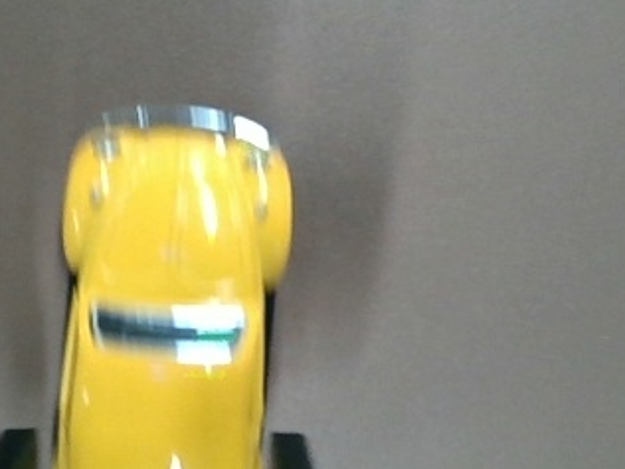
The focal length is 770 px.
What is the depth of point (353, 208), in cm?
17.0
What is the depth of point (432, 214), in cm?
17.1
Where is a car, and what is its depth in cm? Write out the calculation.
Pixel: (178, 190)
Edge pixels: (63, 363), (266, 374)
Apparent span = √((266 − 63)² + (374 − 363)²) = 203 px
Real span ≈ 3.7 cm
Distance from the camera = focal length × real span ÷ apparent span = 770 × 3.7 ÷ 203 = 14.0 cm
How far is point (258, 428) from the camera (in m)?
0.14
